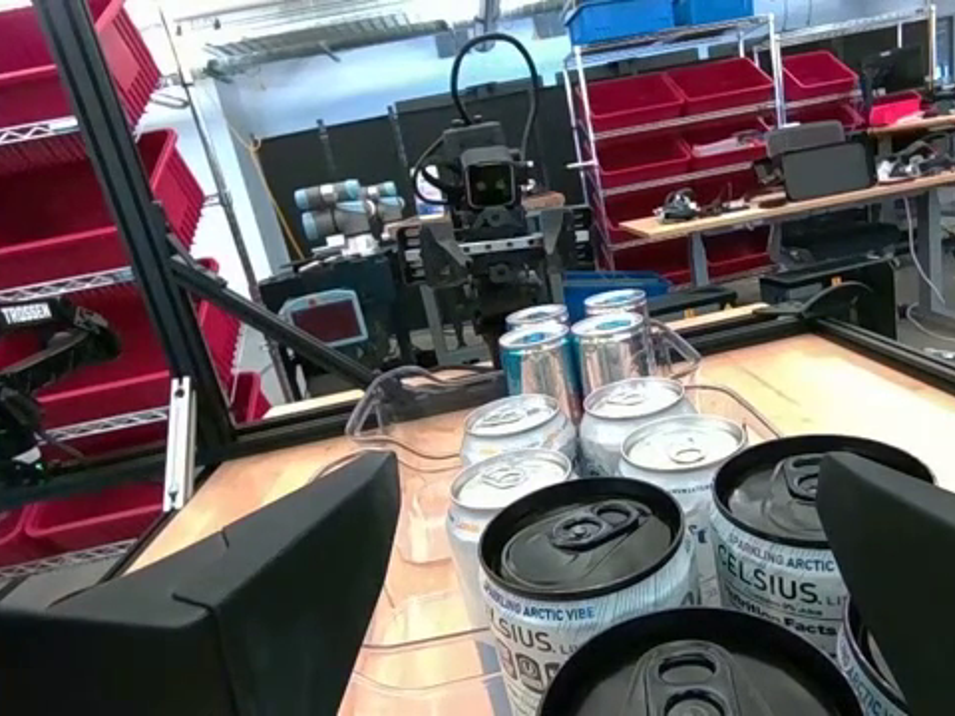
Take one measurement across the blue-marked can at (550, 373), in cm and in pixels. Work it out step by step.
Real span ≈ 5.1 cm
Endpoints: (508, 380), (575, 370)
Apparent span = sqrt((575 - 508)^2 + (380 - 370)^2) = 68 px
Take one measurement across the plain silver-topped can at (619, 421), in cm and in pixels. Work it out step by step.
Real span ≈ 6.4 cm
Endpoints: (579, 455), (670, 380)
Apparent span = sqrt((670 - 579)^2 + (455 - 380)^2) = 118 px
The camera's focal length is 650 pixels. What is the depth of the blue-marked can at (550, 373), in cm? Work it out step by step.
Distance = focal length * real span / apparent span = 650 * 5.1 / 68 = 48.7 cm
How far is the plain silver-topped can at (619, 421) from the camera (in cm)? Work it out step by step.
Distance = focal length * real span / apparent span = 650 * 6.4 / 118 = 35.3 cm
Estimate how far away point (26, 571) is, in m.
1.876
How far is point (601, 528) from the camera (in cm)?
17.4
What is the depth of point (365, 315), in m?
2.769
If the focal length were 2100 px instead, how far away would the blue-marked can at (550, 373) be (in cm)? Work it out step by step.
Distance = focal length * real span / apparent span = 2100 * 5.1 / 68 = 157.5 cm
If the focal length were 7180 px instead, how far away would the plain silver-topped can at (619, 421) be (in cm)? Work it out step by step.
Distance = focal length * real span / apparent span = 7180 * 6.4 / 118 = 389.4 cm
